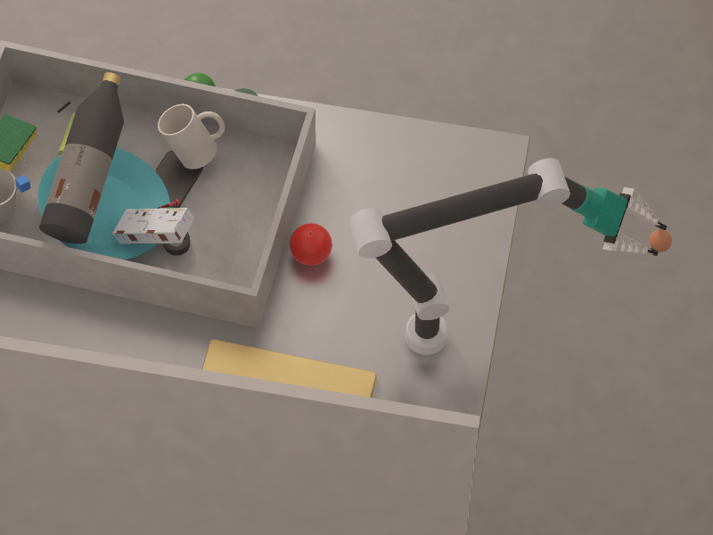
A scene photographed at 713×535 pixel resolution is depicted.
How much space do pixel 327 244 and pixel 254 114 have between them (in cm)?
29.7

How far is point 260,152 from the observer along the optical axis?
14.207 feet

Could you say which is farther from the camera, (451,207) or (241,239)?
(241,239)

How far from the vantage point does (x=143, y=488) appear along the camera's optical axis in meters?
3.90

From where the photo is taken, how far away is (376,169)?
14.163ft

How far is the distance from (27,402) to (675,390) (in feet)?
5.91

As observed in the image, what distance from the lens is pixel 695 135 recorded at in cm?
533.2

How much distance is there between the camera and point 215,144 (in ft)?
14.06

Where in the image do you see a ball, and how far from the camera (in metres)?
(660, 240), 4.035 metres

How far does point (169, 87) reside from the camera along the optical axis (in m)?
4.28

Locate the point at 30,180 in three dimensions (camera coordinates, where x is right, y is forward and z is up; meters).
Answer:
(-0.600, 4.299, 0.160)

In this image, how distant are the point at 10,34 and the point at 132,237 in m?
1.44

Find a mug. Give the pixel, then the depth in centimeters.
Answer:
(190, 135), 422.0 centimeters

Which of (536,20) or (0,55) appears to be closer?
(0,55)

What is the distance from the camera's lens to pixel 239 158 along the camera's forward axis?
432.4 cm

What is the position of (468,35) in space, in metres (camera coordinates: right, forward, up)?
(0.262, 5.463, 0.543)

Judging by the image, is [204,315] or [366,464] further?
[204,315]

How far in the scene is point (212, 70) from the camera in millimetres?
5411

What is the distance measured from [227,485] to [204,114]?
0.76 m
